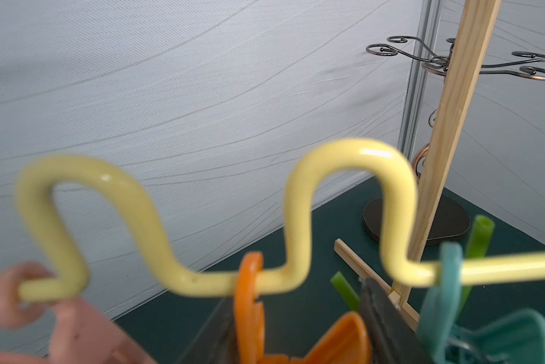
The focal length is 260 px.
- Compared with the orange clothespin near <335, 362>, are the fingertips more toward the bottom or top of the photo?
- top
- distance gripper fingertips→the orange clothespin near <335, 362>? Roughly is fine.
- 1 inch
